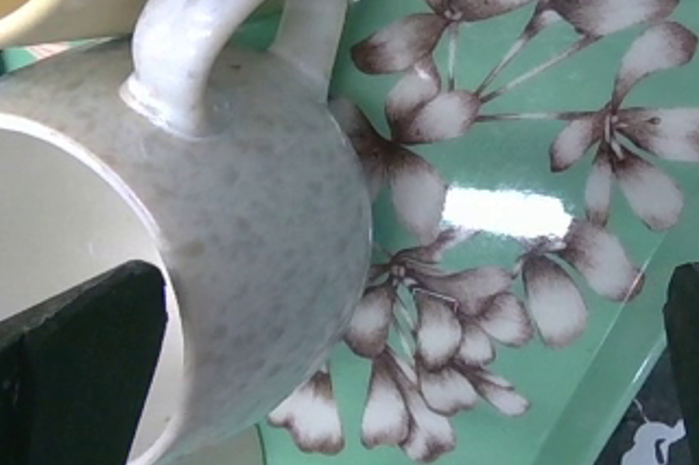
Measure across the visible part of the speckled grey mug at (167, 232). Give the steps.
Real size ≈ 8.4 cm
Opposite edges: (53, 58), (278, 401)
Apparent size = √((278 − 53)² + (401 − 58)²) = 410 px
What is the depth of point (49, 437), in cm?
10.4
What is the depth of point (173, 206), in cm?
15.2
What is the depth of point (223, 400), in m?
0.164
